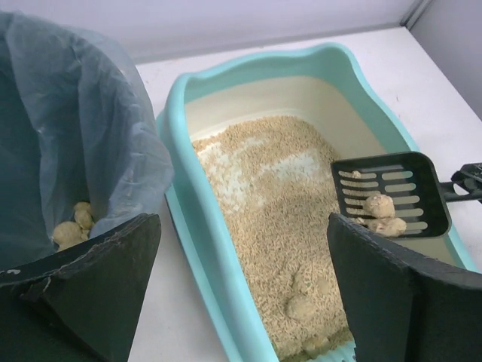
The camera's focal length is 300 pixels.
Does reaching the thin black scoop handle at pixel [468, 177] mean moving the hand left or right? Right, judging by the image.
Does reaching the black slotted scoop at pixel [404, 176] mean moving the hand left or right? Right, judging by the image.
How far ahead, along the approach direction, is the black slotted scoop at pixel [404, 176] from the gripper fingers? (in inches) Approximately 5.8in.
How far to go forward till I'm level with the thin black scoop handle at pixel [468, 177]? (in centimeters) I'd say 12.9cm.
